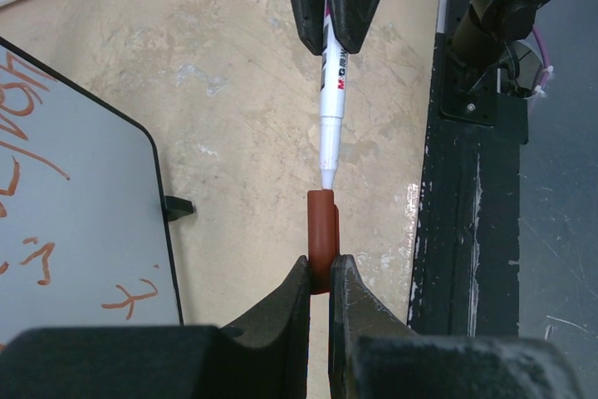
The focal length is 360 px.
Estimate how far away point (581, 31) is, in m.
0.50
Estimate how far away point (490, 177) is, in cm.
40.1
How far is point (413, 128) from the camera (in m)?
0.42
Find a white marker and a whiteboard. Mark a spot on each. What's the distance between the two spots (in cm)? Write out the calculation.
White marker: pixel (333, 85), depth ≈ 13.7 cm
Whiteboard: pixel (81, 259), depth ≈ 22.3 cm
Offset across the image ≈ 18.2 cm
Depth offset = 22.3 − 13.7 = 8.6 cm
Total distance = √(offset across the image² + depth offset²) = √(18.2² + 8.6²) = 20.1 cm
